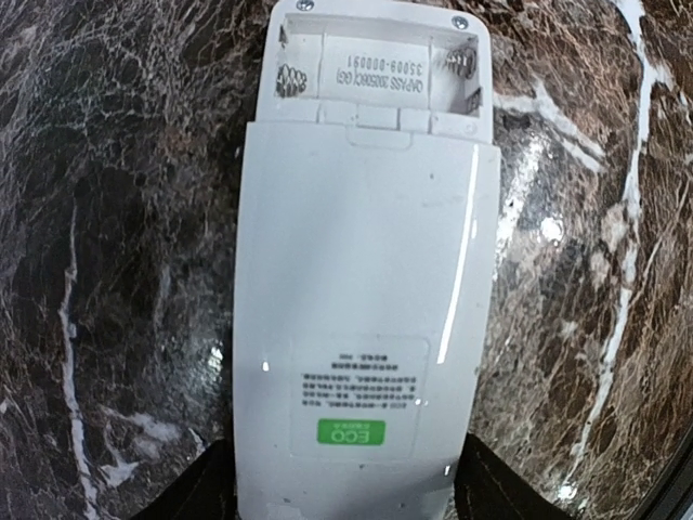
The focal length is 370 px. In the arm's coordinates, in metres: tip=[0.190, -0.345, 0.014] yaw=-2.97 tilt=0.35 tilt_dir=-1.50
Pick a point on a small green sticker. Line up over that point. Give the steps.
Small green sticker: pixel (344, 432)
Where the gripper would land: (346, 458)
Offset right in the image ≈ -0.001 m
Offset up in the image ≈ 0.017 m
Image right, in the arm's axes = (cos(yaw), sin(yaw)) = (cos(-2.97), sin(-2.97)) = (-0.985, -0.171)
Image up, in the arm's axes = (-sin(yaw), cos(yaw)) = (0.171, -0.985)
Move = offset right * image right + offset up * image up = -0.001 * (-0.985, -0.171) + 0.017 * (0.171, -0.985) = (0.004, -0.017) m
Target = tip + move = (0.190, -0.345) + (0.004, -0.017) = (0.194, -0.362) m
Length of the move = sqrt(0.004^2 + (-0.017)^2) = 0.017 m
Lined up before the move (within 0.02 m)? 0.017 < 0.02, so yes
